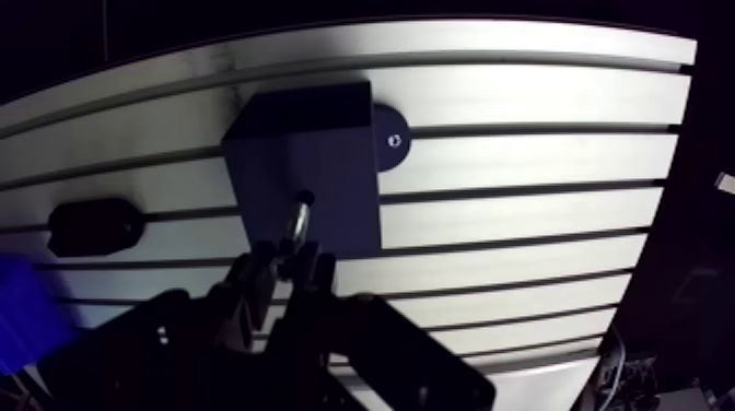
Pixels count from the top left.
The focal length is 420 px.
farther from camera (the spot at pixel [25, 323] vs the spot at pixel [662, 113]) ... spot at pixel [25, 323]
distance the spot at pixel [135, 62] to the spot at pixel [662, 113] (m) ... 0.377
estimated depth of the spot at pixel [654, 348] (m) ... 2.116
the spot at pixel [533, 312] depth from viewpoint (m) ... 0.373
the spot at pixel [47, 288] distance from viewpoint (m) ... 0.363
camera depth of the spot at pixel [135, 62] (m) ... 0.234
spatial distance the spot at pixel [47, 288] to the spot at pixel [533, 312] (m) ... 0.514
